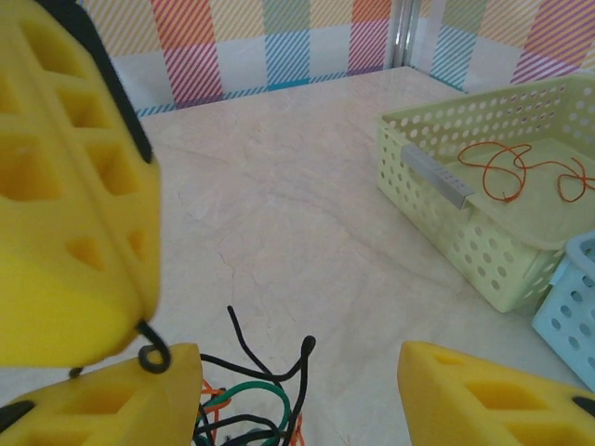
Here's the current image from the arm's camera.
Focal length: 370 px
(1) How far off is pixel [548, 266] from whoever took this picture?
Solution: Depth: 23.9cm.
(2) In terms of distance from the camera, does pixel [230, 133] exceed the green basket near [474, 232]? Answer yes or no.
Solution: yes
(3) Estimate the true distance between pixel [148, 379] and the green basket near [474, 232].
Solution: My estimate is 26.3cm.
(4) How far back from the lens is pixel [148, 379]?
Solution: Estimated at 7.2cm.
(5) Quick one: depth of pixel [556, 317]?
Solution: Its depth is about 24.3cm.
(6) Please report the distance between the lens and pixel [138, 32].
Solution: It's 54.7cm away.
